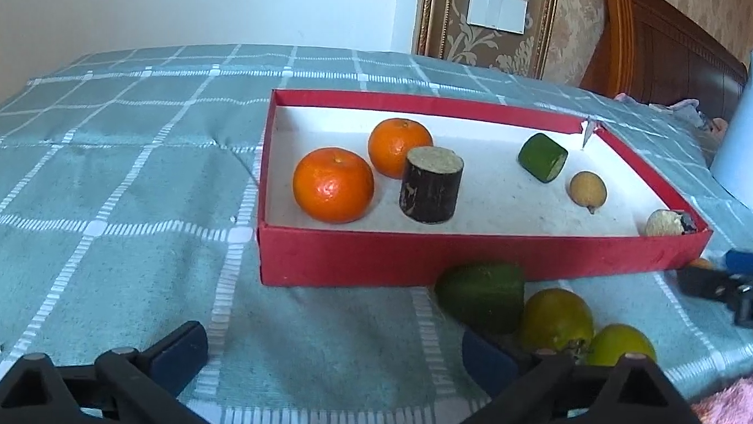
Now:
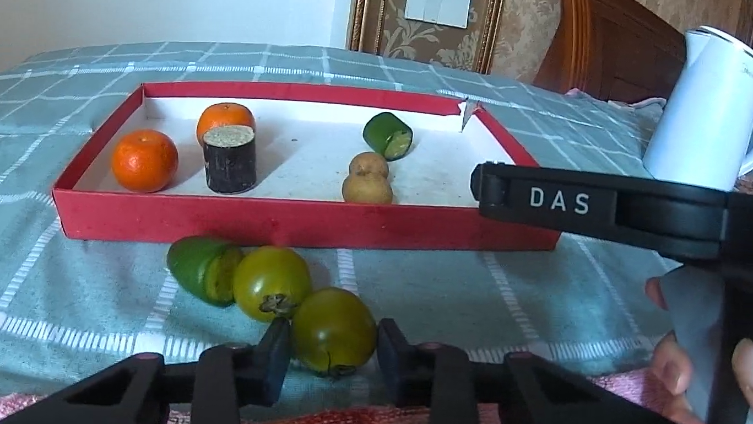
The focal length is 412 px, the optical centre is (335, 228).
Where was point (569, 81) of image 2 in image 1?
[616, 86]
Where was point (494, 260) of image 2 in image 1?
[661, 280]
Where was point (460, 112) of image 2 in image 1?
[582, 131]
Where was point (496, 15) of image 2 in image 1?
[549, 21]
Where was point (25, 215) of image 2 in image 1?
[180, 254]
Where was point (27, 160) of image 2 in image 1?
[139, 177]
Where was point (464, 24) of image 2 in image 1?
[521, 30]
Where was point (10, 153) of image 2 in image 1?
[111, 169]
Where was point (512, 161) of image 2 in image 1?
[644, 181]
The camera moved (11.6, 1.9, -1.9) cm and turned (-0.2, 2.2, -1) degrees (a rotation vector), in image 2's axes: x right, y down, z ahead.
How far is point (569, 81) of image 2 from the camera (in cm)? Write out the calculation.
Same point in image 1: (616, 86)
Lens distortion: too large to triangulate
Estimated depth: about 97.4 cm
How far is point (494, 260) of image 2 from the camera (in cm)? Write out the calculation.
Same point in image 1: (661, 280)
Lens distortion: too large to triangulate
Estimated depth: about 24.0 cm
